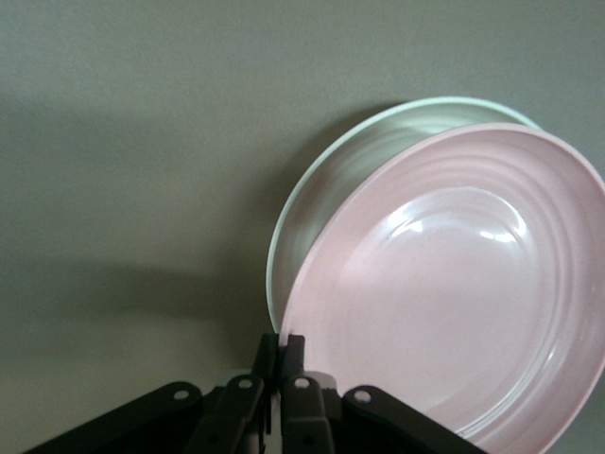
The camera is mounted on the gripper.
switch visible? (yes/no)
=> No.
Find a pink plate and give the pixel.
=> [444, 284]
Is pixel [256, 92] less than 10 centimeters out from the lens? (yes/no)
=> No.
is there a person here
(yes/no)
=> No.
Work out how far pixel [223, 131] is from the camera's viewpoint. Measure in centimeters.
=> Approximately 19.4 centimeters.
